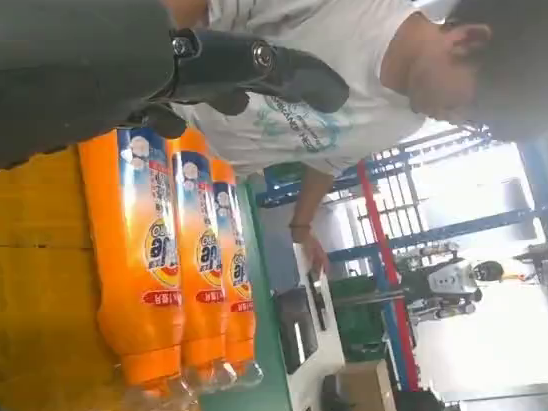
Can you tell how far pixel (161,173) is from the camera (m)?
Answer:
0.425 m
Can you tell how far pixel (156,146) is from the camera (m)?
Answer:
0.427 m
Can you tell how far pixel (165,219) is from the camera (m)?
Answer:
0.405 m
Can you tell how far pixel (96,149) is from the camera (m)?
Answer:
0.385 m
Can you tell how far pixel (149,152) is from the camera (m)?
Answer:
0.414 m
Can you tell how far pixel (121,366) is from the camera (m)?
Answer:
0.377 m
